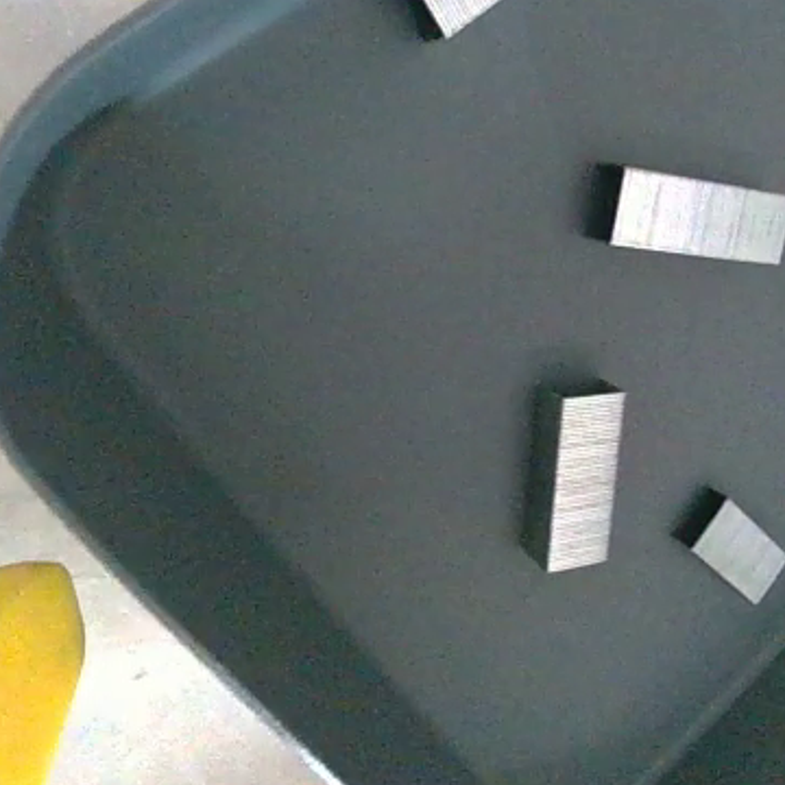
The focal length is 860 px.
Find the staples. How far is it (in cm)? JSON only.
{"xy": [696, 214], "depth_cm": 14.1}
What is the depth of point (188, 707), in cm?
13.0
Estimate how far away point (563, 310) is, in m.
0.15
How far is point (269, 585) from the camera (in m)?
0.12
